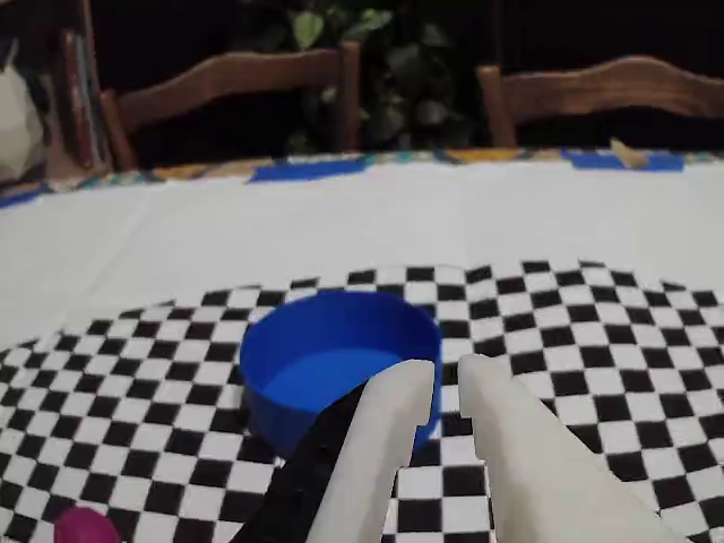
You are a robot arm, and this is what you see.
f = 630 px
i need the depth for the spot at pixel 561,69 100.8 cm.
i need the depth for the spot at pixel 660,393 30.6 cm.
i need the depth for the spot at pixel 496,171 57.4 cm.
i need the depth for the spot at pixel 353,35 93.3 cm.
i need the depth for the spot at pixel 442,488 26.6 cm.
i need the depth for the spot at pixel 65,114 121.0 cm.
